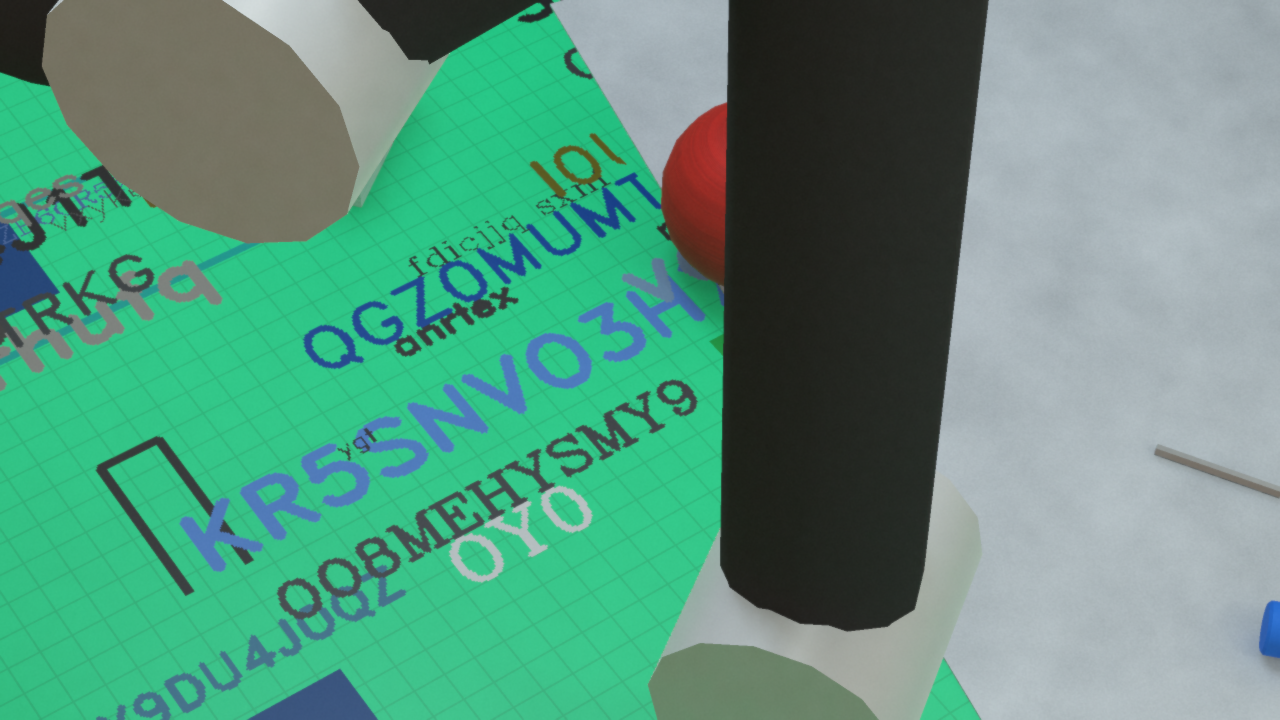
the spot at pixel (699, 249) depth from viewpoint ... 92.3 cm
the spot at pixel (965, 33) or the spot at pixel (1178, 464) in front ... the spot at pixel (965, 33)
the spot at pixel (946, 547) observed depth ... 69.8 cm
